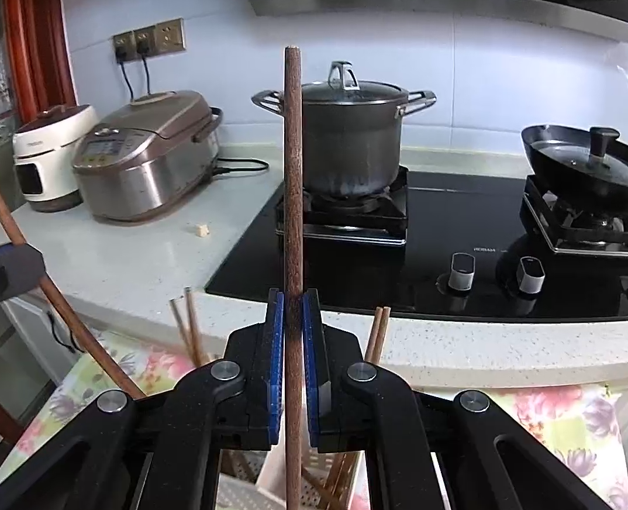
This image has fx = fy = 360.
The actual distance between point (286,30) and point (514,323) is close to 0.77m.
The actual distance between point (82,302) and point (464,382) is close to 0.55m.
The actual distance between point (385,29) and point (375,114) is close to 0.38m.
